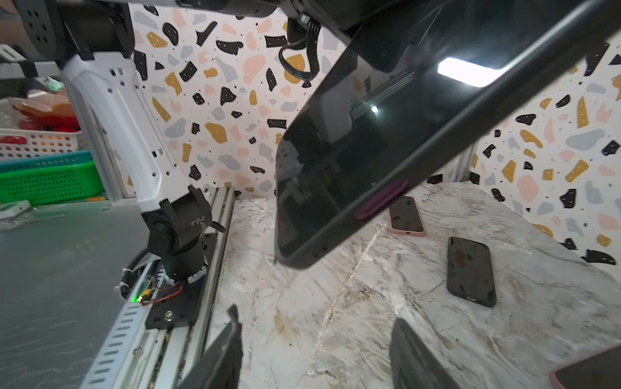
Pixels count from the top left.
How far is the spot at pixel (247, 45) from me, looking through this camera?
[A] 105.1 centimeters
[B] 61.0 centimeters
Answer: B
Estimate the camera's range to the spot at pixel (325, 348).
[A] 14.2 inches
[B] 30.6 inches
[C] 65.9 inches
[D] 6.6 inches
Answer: A
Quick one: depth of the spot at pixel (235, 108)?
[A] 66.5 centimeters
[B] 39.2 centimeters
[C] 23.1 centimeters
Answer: A
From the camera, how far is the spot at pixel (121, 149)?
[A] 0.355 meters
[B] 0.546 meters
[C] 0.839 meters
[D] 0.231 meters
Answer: A
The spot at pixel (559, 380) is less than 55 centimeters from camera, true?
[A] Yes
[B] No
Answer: A
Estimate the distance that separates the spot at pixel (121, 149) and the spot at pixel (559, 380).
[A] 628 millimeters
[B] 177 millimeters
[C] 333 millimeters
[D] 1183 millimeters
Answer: A
